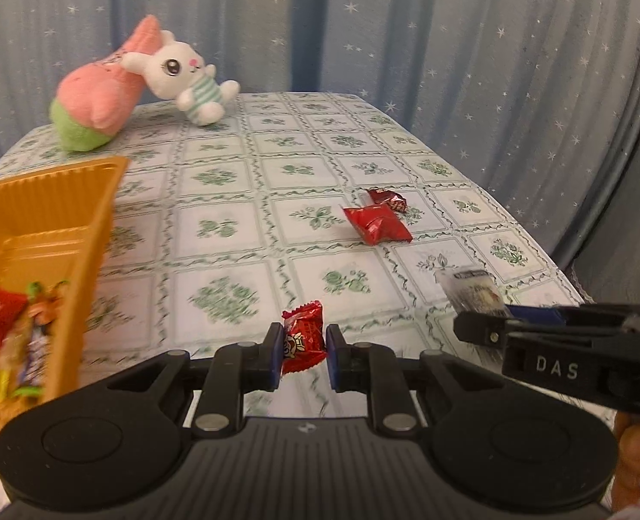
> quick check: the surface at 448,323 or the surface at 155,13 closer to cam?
Depth-wise, of the surface at 448,323 and the surface at 155,13, the nearer is the surface at 448,323.
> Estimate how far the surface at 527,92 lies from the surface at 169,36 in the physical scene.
Measured in 3D, the distance from the surface at 169,36 to the surface at 527,92 is 95.5cm.
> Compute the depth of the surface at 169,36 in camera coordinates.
The camera sees the surface at 169,36 at a depth of 39.1cm.
